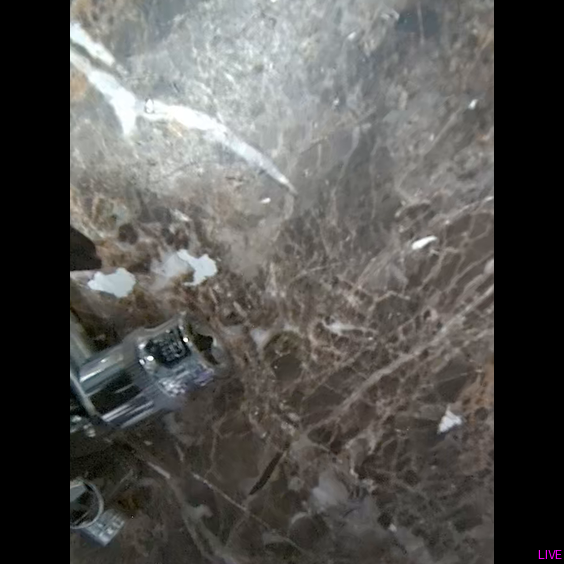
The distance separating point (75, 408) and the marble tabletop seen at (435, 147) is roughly 11.7 cm.
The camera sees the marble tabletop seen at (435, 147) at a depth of 11.1 cm.
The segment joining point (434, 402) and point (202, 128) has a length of 9.7 cm.
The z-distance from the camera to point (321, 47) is 11.5 cm.
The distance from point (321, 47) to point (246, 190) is 3.9 cm.
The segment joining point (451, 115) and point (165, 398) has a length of 10.5 cm.
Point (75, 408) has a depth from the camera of 11.8 cm.
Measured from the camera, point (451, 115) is 11.0 cm away.
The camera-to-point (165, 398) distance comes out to 11.8 cm.
